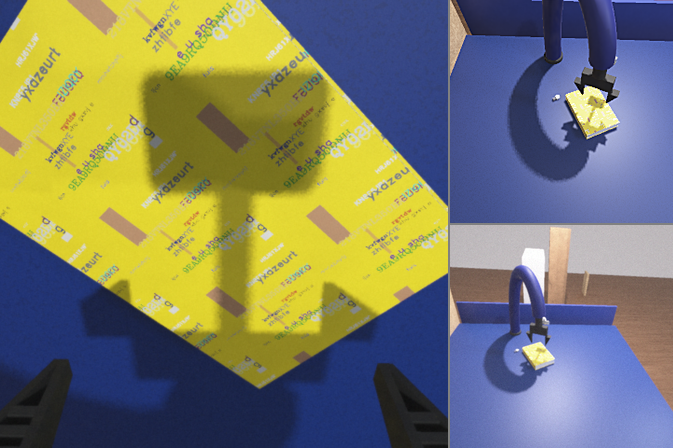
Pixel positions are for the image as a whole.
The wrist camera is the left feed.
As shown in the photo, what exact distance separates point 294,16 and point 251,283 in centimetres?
11.8

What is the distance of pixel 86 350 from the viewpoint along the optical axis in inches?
11.59

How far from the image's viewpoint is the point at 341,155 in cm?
17.9

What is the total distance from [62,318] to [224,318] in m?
0.113

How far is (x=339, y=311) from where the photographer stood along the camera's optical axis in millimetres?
225

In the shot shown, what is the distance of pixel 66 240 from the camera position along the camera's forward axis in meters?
0.203

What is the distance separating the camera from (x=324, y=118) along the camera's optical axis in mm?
171

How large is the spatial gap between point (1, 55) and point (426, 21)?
0.540ft

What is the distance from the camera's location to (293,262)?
208 mm

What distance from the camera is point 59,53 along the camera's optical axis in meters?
0.159

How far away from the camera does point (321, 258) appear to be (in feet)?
0.679

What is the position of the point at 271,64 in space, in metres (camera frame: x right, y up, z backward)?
(0.017, 0.057, -0.160)

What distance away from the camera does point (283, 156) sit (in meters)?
0.180

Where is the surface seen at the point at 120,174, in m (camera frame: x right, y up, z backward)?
(-0.043, 0.020, -0.185)

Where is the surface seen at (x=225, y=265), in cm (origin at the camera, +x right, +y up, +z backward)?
(0.1, -1.9, -21.0)

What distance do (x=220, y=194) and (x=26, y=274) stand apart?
0.140 metres

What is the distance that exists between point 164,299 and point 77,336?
0.098 meters
